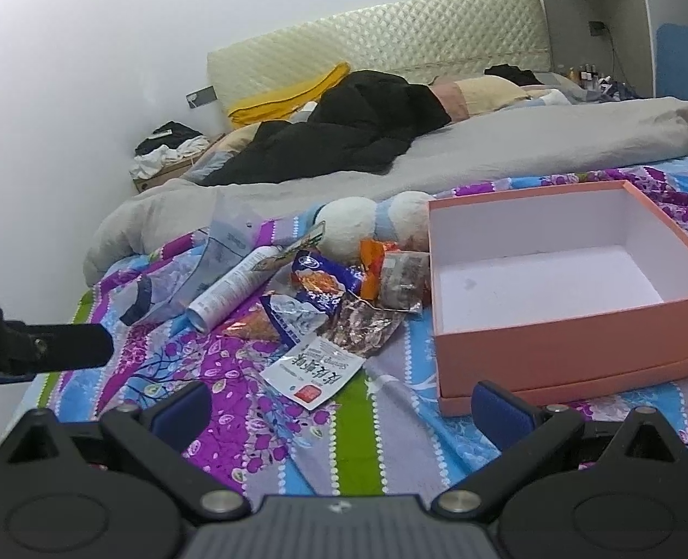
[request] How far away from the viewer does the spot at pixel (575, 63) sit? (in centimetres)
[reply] The camera depth at the spot at pixel (575, 63) is 180cm.
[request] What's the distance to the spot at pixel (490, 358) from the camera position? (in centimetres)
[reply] From the lens, the spot at pixel (490, 358) is about 36cm away.
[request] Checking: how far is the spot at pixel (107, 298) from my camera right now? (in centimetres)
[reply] The range from the camera to the spot at pixel (107, 298) is 85cm.
